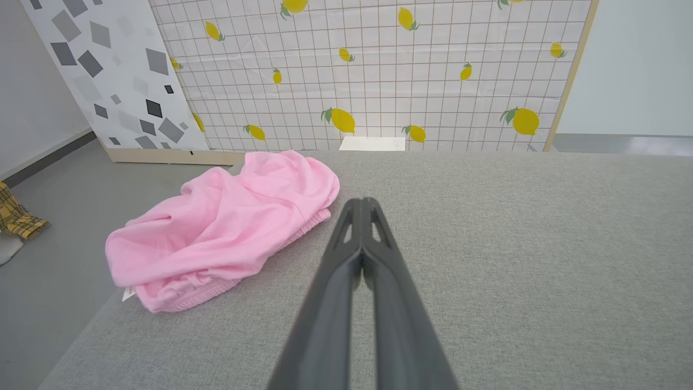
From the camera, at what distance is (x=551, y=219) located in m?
0.29

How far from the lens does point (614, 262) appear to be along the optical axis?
24.1 cm

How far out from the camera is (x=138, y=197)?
1.04 meters

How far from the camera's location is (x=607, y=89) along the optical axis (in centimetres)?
87.3

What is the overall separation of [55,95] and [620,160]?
2075 millimetres

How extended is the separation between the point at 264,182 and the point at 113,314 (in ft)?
0.65

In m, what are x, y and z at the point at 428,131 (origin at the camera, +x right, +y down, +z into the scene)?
(0.268, -0.211, 0.908)

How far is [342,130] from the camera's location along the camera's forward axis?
956mm

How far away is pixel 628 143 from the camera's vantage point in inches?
38.14

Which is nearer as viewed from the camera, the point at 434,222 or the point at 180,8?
the point at 434,222

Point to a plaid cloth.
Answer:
(8, 211)

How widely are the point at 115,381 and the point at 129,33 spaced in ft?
3.47

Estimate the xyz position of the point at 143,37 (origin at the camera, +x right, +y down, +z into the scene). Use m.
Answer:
(-0.653, -0.507, 0.854)

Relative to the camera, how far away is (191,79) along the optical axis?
3.044 ft

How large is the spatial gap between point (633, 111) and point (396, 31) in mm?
888

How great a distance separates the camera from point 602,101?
899 mm

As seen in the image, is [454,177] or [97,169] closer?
[454,177]

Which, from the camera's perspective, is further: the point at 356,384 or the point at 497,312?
the point at 497,312
